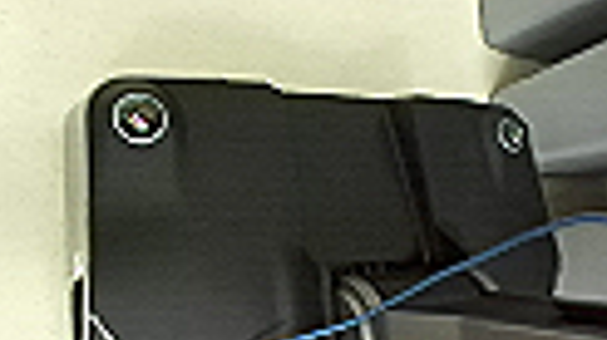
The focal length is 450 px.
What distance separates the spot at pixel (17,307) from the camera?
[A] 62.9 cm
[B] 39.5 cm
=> A
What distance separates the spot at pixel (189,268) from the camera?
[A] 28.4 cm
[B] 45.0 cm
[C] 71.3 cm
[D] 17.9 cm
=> B
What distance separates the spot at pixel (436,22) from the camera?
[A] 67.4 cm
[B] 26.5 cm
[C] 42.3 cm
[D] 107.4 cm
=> D
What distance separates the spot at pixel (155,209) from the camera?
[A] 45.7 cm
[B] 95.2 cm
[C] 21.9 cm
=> A
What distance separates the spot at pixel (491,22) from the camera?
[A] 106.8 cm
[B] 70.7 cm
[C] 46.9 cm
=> A
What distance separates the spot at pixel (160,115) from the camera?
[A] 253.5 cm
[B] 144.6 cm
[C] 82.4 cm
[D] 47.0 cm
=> D
